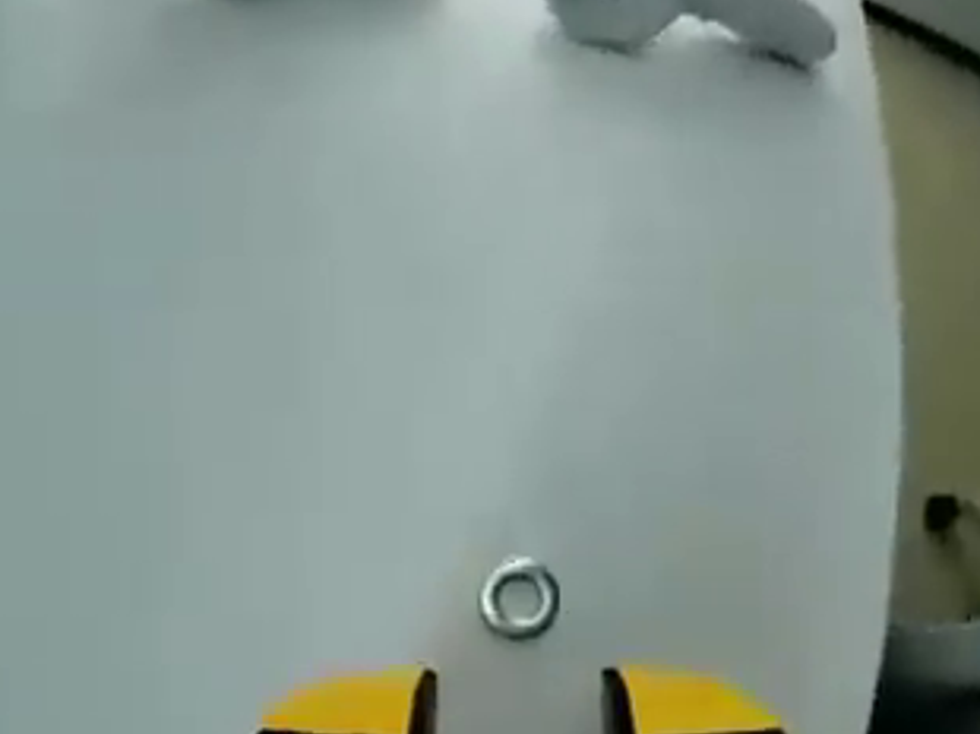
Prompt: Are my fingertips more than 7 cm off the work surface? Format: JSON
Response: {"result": false}

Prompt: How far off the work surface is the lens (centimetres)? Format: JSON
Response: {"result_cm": 16.6}

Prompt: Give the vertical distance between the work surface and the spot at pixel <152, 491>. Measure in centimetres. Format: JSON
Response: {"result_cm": 0.0}

